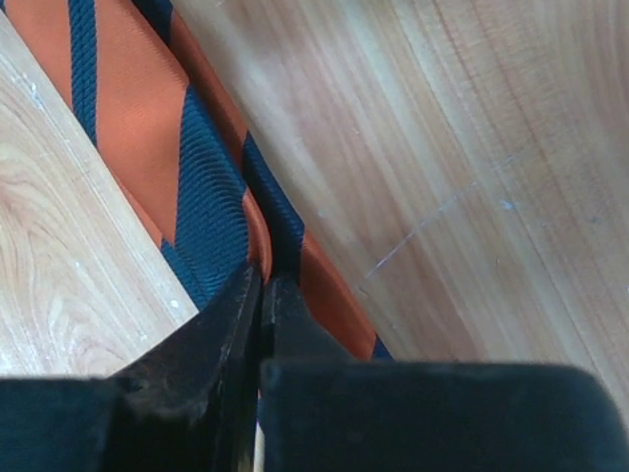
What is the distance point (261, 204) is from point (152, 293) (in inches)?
1.78

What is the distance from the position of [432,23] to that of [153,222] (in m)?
0.085

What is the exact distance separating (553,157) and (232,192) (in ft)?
0.249

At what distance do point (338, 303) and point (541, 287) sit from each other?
0.050 meters

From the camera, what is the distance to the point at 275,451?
0.032m

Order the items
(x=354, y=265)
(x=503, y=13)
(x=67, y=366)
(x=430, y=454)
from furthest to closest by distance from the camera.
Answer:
(x=67, y=366), (x=354, y=265), (x=503, y=13), (x=430, y=454)

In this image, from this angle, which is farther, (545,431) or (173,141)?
(173,141)

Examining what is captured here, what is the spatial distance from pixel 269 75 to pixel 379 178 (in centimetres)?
3.7

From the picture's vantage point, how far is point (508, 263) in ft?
0.468

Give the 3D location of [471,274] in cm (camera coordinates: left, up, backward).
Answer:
(-3.9, -0.9, -14.5)

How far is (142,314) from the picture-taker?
0.165 metres

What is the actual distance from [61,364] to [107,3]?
11.1 cm

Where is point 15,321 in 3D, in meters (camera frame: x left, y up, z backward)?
(0.093, -0.027, -0.174)

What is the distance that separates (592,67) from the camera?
0.125 metres

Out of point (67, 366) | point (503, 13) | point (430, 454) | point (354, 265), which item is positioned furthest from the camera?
point (67, 366)

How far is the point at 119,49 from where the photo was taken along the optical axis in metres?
0.133

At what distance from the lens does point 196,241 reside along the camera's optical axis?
0.149m

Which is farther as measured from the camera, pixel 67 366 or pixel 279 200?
pixel 67 366

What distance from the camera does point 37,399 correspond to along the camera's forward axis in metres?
0.033

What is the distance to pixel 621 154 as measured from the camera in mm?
130

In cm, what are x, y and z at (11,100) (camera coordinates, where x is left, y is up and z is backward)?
(8.3, 3.7, -15.0)

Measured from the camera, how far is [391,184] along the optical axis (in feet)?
0.462
